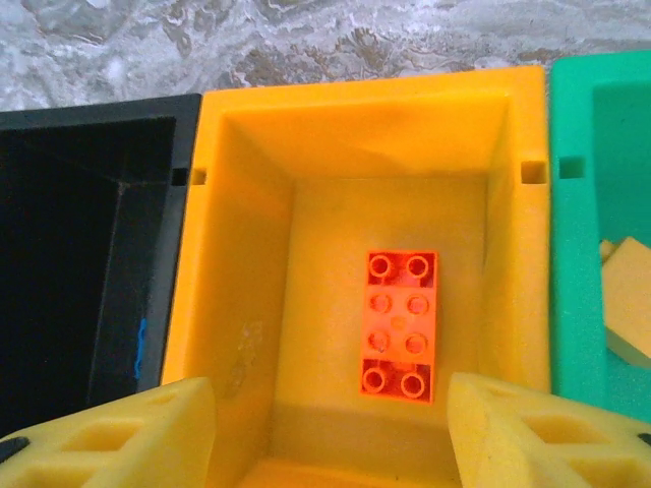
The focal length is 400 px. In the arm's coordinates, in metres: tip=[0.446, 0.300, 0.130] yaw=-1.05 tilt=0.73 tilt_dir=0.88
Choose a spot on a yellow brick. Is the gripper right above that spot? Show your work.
Yellow brick: at (631, 295)
Where the gripper would land: (386, 370)
Error right in the image ~ 0.089 m
Error up in the image ~ 0.025 m
Image right, in the arm's axes = (cos(yaw), sin(yaw)) = (cos(-1.05), sin(-1.05)) = (0.498, -0.867)
Image up, in the arm's axes = (-sin(yaw), cos(yaw)) = (0.867, 0.498)
Move = error right * image right + error up * image up = 0.089 * (0.498, -0.867) + 0.025 * (0.867, 0.498) = (0.066, -0.065) m
Target = tip + move = (0.446, 0.300) + (0.066, -0.065) = (0.512, 0.235) m
Distance to move = sqrt(0.066**2 + (-0.065)**2) = 0.093 m
Lined up (within 0.02 m)? 0.093 >= 0.02, so no
